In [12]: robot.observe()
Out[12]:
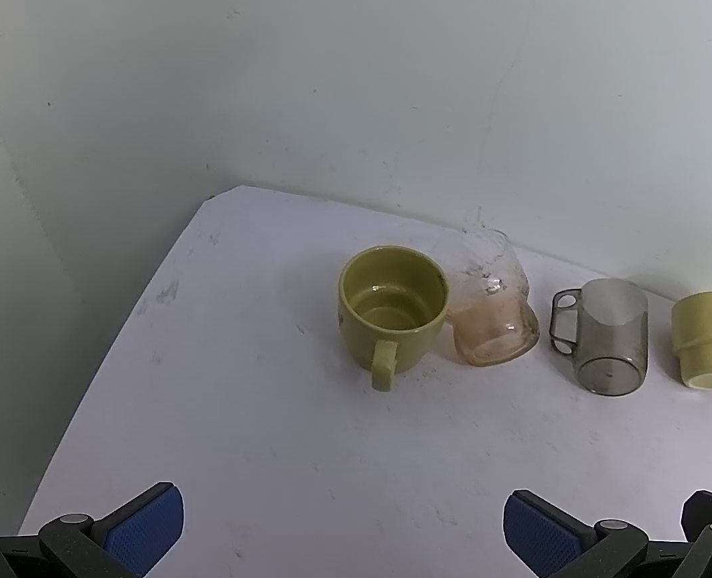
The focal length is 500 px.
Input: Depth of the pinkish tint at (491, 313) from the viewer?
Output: 38.2 cm
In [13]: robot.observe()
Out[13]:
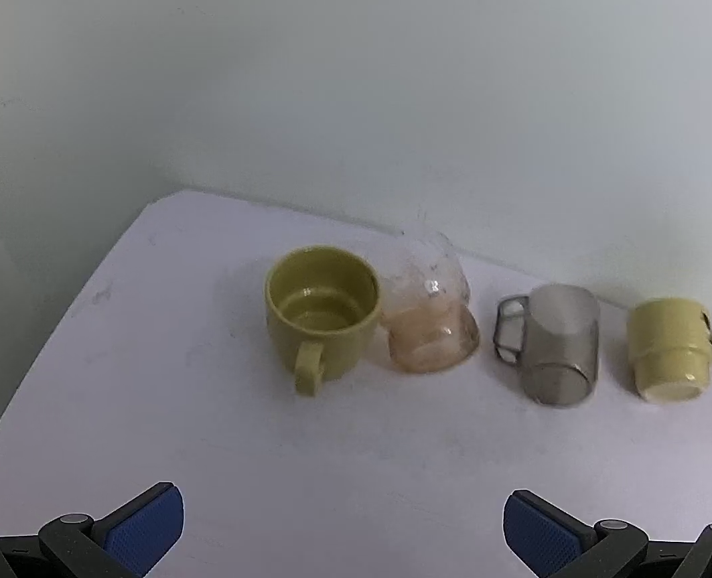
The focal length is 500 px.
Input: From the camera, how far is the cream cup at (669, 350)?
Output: 35.5 cm
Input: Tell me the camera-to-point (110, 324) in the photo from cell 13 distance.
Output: 38.7 cm
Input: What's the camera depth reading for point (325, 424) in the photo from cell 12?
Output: 35.9 cm
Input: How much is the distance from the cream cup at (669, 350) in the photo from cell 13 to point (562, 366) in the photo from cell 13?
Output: 10.7 cm
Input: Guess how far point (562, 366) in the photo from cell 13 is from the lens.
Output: 35.1 cm
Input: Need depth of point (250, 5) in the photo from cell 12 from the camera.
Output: 37.6 cm
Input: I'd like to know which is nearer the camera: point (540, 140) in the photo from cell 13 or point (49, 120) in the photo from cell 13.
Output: Point (540, 140) in the photo from cell 13
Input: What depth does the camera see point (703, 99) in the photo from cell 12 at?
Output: 32.2 cm
